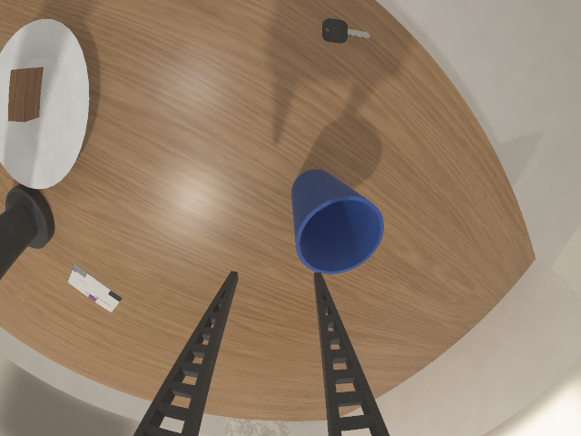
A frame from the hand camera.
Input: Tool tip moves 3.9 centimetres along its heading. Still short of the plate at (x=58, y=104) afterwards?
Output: Yes
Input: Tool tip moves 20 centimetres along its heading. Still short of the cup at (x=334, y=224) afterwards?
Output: No
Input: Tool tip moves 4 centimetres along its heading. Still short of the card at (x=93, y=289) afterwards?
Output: Yes
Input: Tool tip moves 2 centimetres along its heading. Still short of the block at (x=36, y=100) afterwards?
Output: Yes
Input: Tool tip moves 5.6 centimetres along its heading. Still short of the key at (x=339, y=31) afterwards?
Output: Yes
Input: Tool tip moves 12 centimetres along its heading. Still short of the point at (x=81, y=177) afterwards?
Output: No
